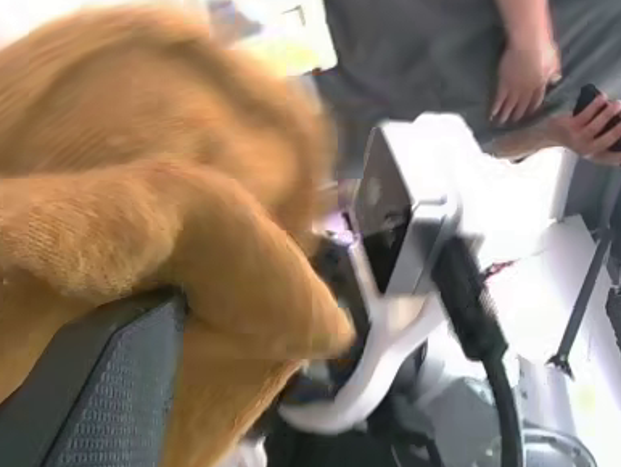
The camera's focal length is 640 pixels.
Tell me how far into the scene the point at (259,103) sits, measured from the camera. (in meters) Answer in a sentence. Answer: The distance between the lens and the point at (259,103) is 0.146 m.
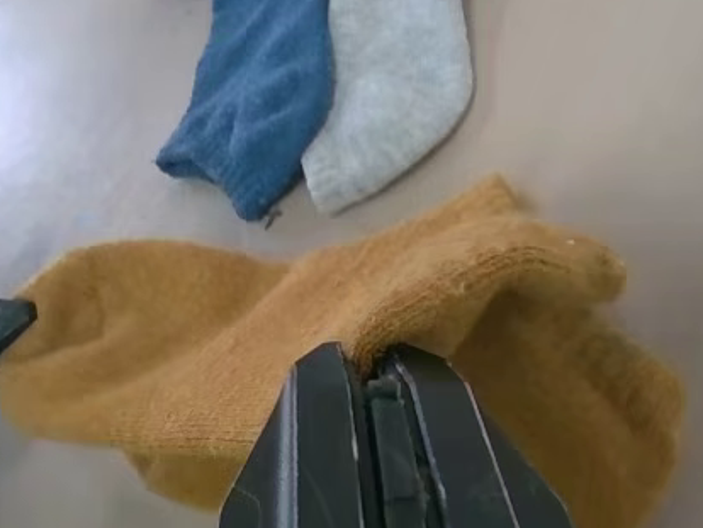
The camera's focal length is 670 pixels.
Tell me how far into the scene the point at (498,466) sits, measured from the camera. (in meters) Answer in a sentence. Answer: The distance between the lens and the point at (498,466) is 0.066 m.
